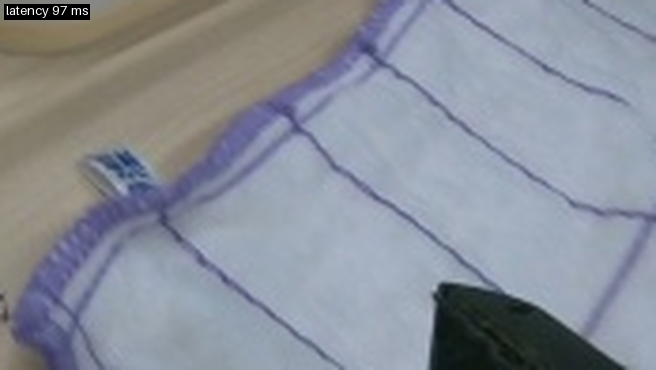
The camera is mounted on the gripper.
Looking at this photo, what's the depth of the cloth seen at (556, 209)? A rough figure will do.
Somewhere near 22 centimeters.
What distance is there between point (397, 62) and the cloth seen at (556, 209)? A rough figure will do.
Roughly 6 centimeters in a straight line.
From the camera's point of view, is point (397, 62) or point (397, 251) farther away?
My answer is point (397, 62).
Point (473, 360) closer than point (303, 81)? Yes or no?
Yes.
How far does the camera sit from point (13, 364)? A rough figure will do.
It's about 14 centimeters away.
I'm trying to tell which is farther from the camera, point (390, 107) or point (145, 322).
The more distant is point (390, 107).
